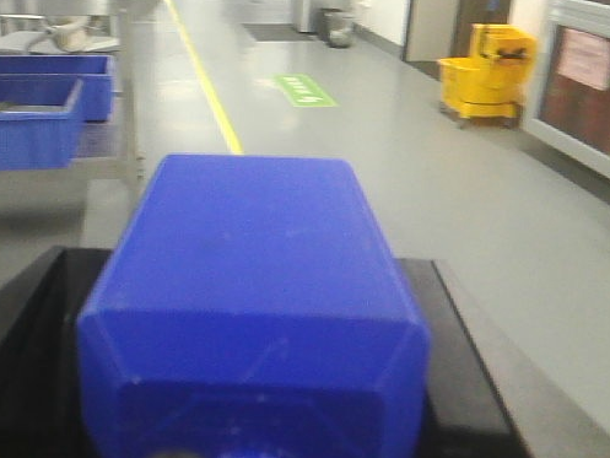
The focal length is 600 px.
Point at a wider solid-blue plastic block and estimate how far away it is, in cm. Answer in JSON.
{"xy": [253, 337], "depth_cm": 7.3}
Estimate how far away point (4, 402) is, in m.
0.080
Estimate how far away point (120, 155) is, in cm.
185.3
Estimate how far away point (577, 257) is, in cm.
207.8
